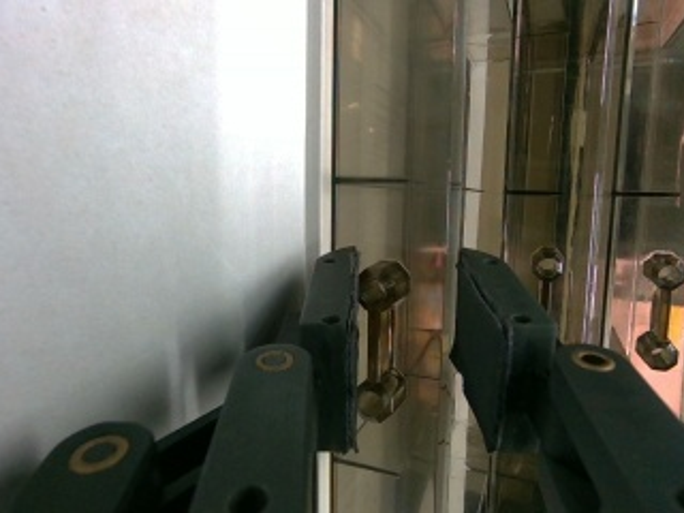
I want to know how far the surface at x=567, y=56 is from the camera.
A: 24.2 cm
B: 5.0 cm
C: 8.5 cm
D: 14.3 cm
D: 14.3 cm
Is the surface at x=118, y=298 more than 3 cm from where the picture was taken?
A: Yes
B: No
A: Yes
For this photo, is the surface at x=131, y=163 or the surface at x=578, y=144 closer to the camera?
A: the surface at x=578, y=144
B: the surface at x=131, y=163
B: the surface at x=131, y=163
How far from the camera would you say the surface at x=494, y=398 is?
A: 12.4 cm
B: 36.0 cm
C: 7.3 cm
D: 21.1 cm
C: 7.3 cm
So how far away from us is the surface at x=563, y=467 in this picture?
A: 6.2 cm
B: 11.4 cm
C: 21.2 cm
A: 6.2 cm
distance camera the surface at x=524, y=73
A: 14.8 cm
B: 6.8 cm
A: 14.8 cm
